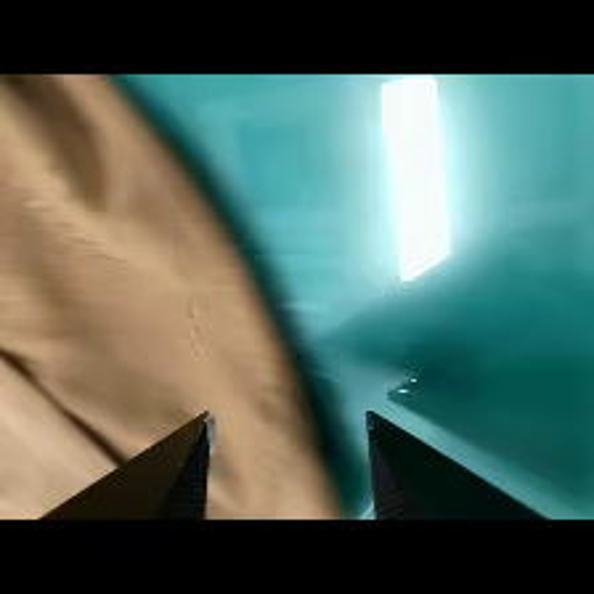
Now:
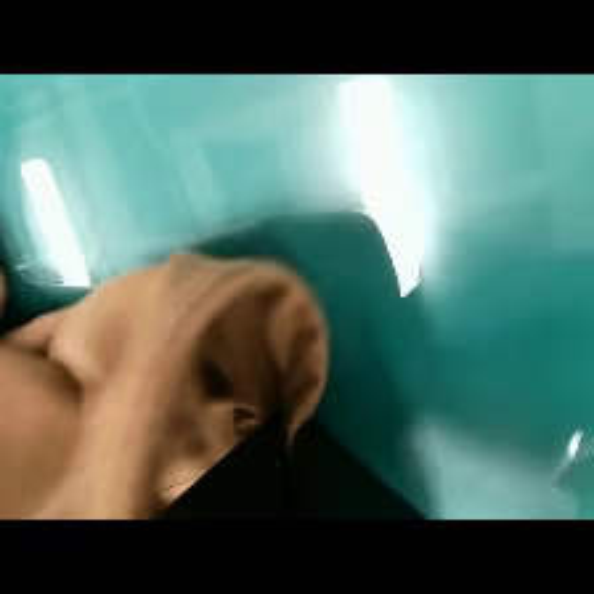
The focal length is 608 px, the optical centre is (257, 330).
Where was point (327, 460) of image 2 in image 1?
on the gripper
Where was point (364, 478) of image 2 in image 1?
on the gripper
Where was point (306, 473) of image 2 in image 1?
on the gripper
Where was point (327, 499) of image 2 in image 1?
on the gripper
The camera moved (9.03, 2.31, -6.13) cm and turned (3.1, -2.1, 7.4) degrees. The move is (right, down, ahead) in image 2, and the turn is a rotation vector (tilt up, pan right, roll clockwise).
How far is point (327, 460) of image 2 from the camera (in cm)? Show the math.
In image 1: it moves with the camera, so can't triangulate
Depth by eye: about 13.1 cm
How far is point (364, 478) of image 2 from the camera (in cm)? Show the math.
In image 1: it moves with the camera, so can't triangulate
Depth by eye: about 12.1 cm
